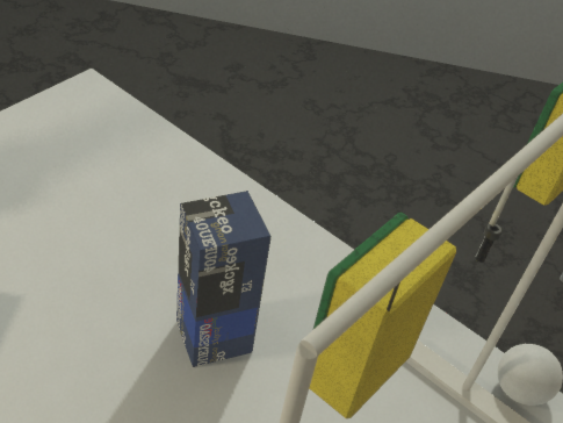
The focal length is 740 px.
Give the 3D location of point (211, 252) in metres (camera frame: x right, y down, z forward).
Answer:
(-0.066, 0.039, 0.697)

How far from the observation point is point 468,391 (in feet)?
2.751

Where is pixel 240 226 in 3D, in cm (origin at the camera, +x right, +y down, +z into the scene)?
(-4.0, 1.4, 71.7)

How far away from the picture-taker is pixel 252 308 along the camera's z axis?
0.787 meters

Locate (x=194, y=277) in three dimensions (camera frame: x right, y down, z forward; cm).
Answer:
(-8.7, 6.5, 73.1)

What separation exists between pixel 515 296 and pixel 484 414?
0.170 m

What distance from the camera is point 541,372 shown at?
0.807m

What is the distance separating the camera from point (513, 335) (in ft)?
6.893

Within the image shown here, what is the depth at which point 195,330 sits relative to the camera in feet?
2.549

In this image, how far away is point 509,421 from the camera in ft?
2.682

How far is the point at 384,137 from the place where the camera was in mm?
2663

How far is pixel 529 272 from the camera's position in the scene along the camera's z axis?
698 mm

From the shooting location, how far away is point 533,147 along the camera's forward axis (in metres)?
0.417
